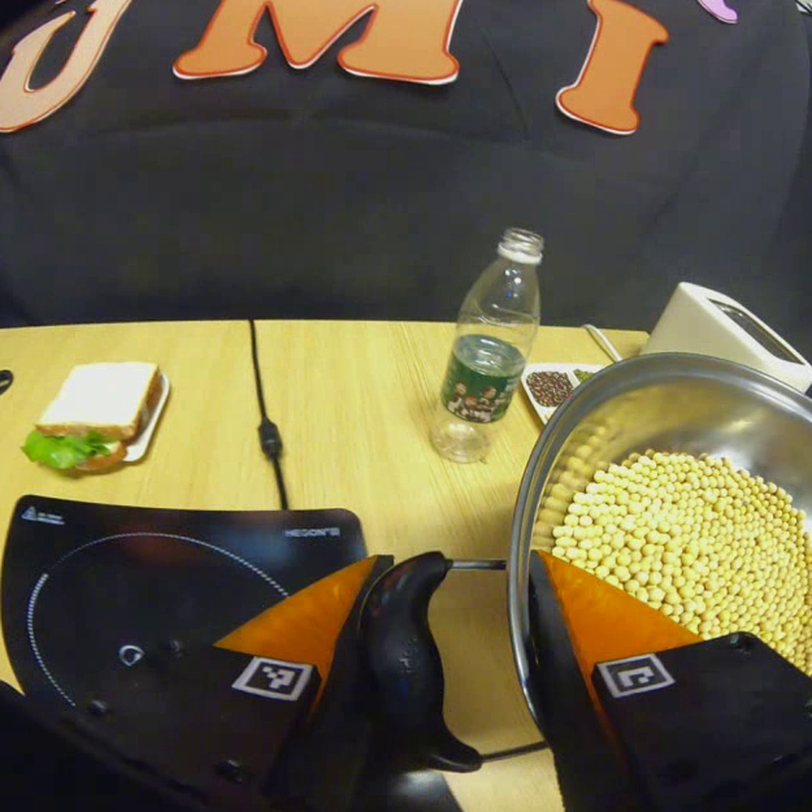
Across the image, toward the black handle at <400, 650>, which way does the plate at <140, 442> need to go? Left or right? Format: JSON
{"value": "right"}

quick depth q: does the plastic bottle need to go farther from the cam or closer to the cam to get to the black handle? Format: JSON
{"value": "closer"}

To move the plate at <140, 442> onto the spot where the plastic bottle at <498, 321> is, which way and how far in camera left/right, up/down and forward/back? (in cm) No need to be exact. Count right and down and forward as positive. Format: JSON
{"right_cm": 30, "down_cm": -11, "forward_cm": 0}

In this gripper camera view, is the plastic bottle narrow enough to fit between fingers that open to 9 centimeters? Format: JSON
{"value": true}

